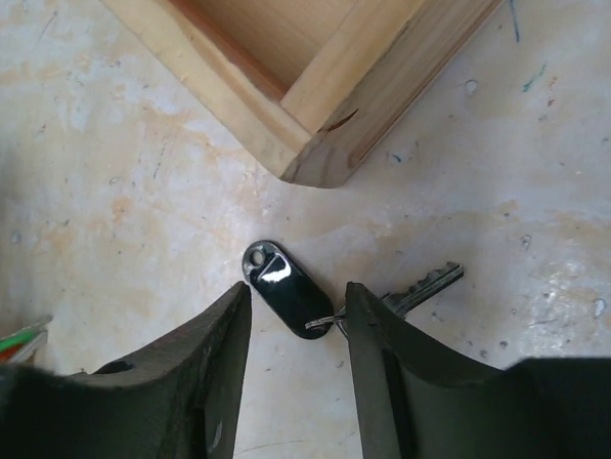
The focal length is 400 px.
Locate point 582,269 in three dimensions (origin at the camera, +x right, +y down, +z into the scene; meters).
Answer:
(0.091, 0.013, 0.128)

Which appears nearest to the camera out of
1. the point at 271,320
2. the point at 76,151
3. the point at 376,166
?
the point at 376,166

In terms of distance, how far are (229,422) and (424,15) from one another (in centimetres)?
11.1

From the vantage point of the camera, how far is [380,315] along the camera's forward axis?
10.6cm

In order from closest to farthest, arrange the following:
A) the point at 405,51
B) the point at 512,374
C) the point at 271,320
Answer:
1. the point at 512,374
2. the point at 405,51
3. the point at 271,320

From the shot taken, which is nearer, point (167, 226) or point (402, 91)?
point (402, 91)

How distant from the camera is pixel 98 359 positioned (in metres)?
0.21

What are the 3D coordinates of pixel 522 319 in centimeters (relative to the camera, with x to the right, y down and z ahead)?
(7.5, 3.1, 13.6)

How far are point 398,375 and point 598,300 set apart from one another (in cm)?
9.8

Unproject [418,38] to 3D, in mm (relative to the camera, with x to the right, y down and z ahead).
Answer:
(29, -50, 104)

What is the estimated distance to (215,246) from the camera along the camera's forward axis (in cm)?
18.3

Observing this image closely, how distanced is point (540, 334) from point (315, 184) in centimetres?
9.2

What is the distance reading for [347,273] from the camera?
15.9 cm

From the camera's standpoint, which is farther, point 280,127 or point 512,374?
point 280,127

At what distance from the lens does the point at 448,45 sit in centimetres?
12.5

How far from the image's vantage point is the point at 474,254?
141 millimetres

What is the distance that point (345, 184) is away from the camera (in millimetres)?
158

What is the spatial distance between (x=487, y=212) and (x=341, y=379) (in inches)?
3.40

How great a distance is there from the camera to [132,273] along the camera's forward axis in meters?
0.20

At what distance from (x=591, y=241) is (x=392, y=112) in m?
0.08

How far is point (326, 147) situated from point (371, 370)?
0.201 feet

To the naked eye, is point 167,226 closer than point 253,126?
No

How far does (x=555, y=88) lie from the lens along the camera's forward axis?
12.9 cm
